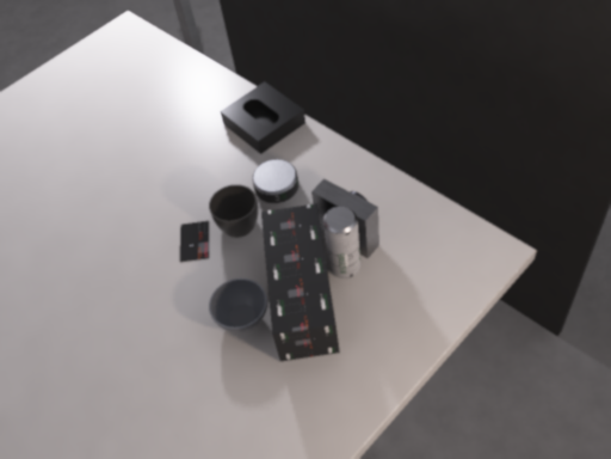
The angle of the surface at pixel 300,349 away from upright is 0 deg.
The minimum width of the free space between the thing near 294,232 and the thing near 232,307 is 0.8 centimetres.
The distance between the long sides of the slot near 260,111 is 4.2 centimetres.
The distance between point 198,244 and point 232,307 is 15.6 centimetres.
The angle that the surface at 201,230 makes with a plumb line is 90 deg.
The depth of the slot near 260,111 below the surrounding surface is 2.4 centimetres.
